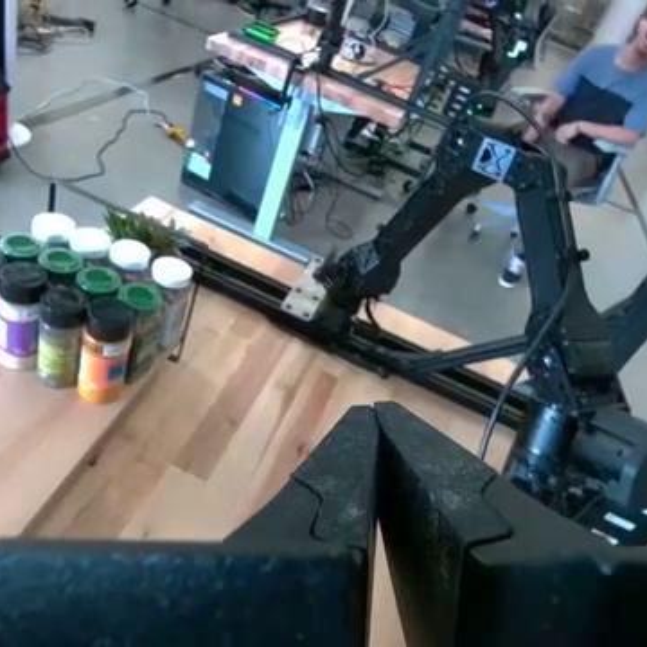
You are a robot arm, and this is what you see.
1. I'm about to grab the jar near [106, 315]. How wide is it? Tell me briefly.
A gripper closing on the jar near [106, 315] needs an opening of about 1.8 inches.
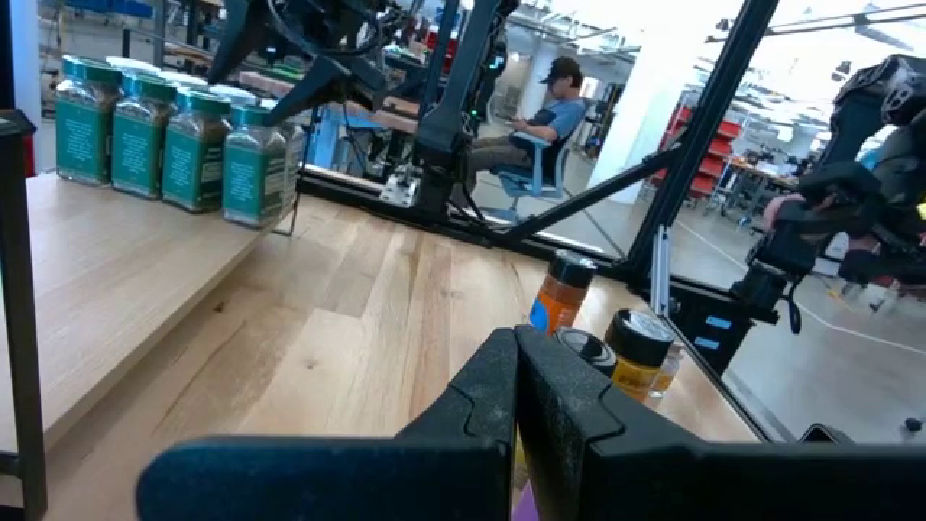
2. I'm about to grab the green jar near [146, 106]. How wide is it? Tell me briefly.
A gripper closing on the green jar near [146, 106] needs an opening of about 1.7 inches.
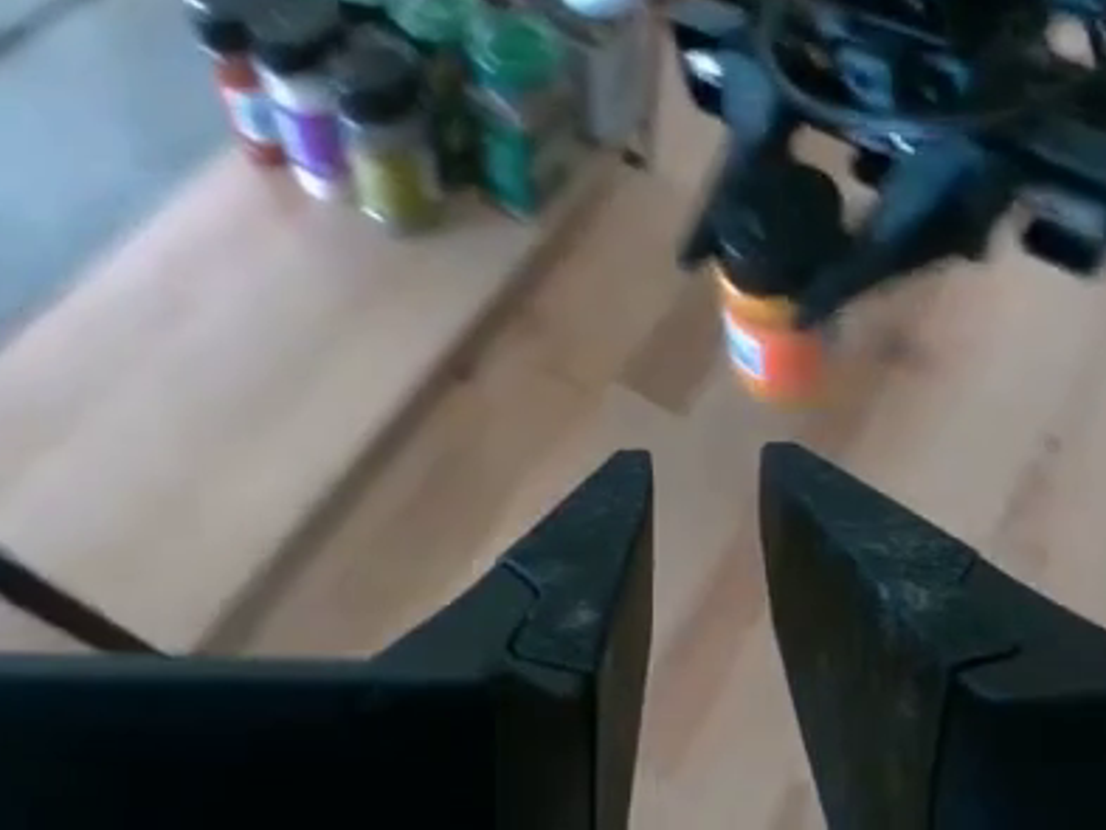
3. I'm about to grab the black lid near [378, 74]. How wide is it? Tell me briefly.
A gripper closing on the black lid near [378, 74] needs an opening of about 1.6 inches.
